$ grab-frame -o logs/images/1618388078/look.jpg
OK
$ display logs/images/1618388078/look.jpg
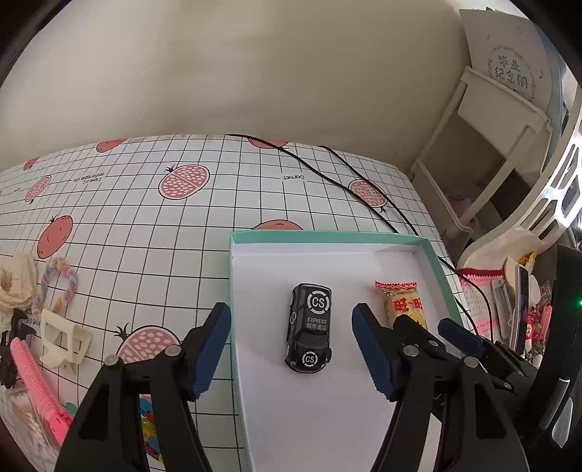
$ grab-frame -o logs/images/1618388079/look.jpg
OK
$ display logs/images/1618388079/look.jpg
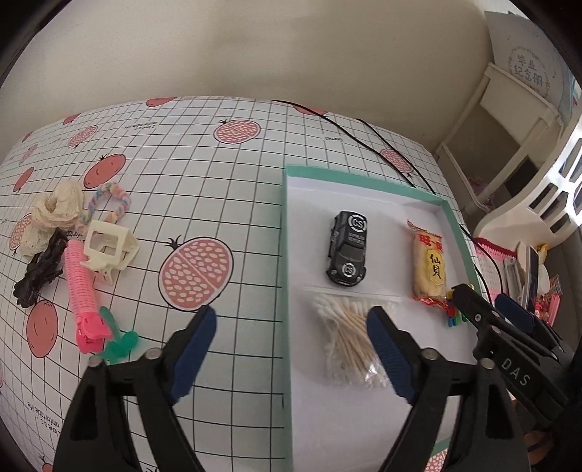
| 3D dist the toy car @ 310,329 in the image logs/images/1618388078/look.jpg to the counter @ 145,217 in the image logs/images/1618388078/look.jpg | 205mm |
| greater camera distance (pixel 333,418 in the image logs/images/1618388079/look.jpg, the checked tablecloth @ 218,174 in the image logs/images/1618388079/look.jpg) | The checked tablecloth @ 218,174 in the image logs/images/1618388079/look.jpg |
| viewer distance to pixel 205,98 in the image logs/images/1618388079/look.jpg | 322mm |
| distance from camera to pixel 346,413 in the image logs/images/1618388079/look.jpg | 142mm |
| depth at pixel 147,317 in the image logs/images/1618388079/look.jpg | 151mm |
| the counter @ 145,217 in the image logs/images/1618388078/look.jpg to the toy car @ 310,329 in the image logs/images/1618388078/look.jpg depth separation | 57mm |
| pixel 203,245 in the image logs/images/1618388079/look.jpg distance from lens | 191mm |
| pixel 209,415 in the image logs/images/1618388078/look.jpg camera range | 126mm |
